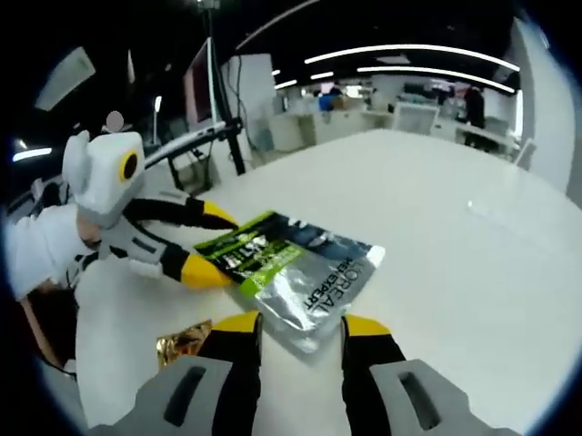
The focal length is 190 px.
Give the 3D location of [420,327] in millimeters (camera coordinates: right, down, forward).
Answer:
(85, 74, 104)

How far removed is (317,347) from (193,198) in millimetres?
194

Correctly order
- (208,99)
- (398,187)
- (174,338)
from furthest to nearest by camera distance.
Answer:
(208,99), (398,187), (174,338)

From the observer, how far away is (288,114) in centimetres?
281.1

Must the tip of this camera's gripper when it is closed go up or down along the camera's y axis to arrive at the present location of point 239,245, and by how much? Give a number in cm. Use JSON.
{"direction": "up", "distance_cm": 3.4}

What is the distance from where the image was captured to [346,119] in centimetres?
208.3

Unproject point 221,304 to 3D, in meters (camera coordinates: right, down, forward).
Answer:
(-0.072, 0.071, 0.149)

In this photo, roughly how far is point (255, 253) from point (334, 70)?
464.6cm

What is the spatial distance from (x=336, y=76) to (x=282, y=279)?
4.627m

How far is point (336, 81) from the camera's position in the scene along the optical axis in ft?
10.906

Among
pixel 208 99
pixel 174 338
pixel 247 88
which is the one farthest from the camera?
pixel 247 88

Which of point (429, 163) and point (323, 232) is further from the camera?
point (429, 163)

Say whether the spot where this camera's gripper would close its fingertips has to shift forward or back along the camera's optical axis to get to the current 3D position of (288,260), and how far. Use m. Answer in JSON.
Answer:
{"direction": "forward", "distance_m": 0.043}

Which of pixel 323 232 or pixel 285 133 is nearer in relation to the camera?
pixel 323 232

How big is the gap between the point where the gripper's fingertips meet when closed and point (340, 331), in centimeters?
2.7

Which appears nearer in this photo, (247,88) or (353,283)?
(353,283)

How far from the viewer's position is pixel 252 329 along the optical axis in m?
0.087

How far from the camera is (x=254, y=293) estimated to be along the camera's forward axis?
14.1 cm

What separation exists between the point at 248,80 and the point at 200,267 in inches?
152.41

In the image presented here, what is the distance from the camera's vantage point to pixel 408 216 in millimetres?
210

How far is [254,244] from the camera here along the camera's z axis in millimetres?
194

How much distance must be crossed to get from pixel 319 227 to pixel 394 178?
0.604 ft

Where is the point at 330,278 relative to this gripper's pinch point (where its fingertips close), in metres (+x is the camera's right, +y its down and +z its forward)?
(0.011, -0.012, 0.022)

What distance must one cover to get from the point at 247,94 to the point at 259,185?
3543mm

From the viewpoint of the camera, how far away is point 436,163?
349 millimetres

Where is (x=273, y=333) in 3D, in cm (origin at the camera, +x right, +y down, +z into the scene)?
(-2.2, 7.9, 12.3)

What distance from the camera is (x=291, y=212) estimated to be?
25.8cm
